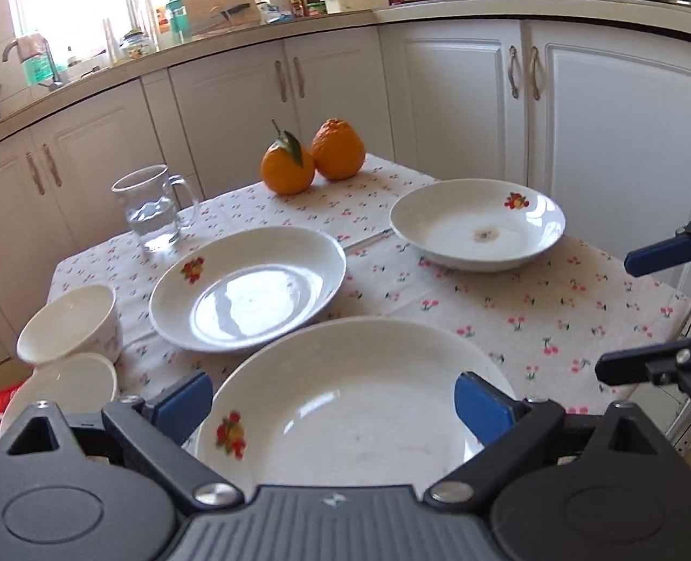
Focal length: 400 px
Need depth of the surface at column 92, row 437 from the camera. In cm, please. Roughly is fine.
8 centimeters
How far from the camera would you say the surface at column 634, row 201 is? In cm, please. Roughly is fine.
75 centimeters
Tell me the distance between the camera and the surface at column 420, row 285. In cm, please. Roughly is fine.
35 centimeters
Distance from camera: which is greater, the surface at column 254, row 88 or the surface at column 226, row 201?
the surface at column 254, row 88
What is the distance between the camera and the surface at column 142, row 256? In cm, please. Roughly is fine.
48 centimeters
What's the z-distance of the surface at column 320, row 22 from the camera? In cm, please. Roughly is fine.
110 centimeters
